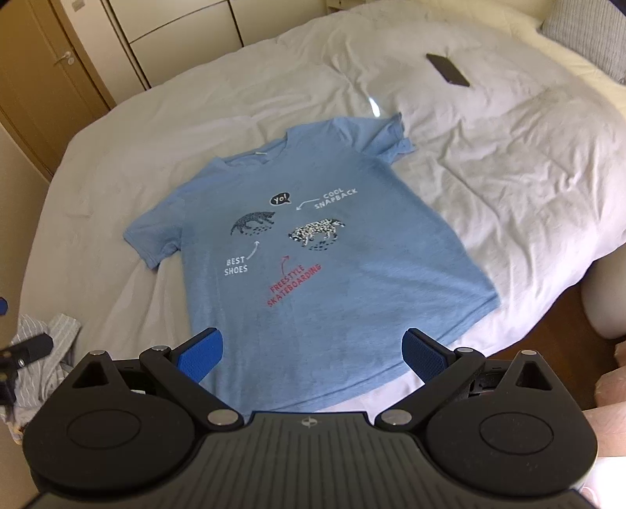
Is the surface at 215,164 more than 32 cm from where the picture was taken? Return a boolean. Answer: true
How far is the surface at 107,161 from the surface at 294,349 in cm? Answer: Measured point to point, the surface at 107,161 and the surface at 294,349 are 86.8 cm apart.
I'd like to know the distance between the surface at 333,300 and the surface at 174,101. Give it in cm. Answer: The direct distance between the surface at 333,300 and the surface at 174,101 works out to 95.8 cm.
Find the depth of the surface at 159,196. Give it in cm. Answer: From the viewpoint of this photo, the surface at 159,196 is 63.3 cm away.
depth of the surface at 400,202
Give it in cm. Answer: The estimated depth of the surface at 400,202 from the camera is 50.9 cm.
